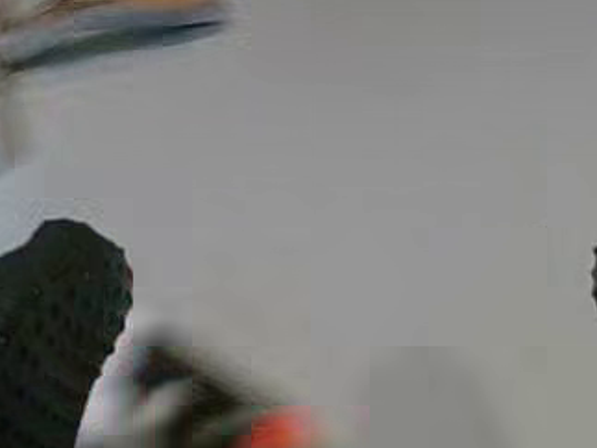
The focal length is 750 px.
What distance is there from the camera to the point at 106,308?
9.5 cm

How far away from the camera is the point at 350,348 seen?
0.501 ft

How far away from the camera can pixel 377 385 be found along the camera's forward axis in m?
0.144

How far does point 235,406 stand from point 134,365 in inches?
0.93

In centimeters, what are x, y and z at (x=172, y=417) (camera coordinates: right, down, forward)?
(-2.3, 3.5, 13.7)

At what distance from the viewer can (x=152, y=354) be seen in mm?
147

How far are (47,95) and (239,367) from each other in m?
0.194

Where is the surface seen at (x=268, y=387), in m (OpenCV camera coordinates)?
(-0.006, 0.032, 0.148)

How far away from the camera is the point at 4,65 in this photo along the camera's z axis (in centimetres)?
33.4

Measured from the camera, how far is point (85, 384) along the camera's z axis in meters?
0.090

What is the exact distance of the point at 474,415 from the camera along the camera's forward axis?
0.442ft

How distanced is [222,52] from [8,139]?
90 millimetres

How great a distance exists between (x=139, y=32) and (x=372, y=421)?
0.256 metres

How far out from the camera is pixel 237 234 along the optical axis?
193mm

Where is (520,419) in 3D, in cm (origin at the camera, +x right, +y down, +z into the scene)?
(3.9, 3.4, 13.2)

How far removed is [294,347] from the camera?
0.155m
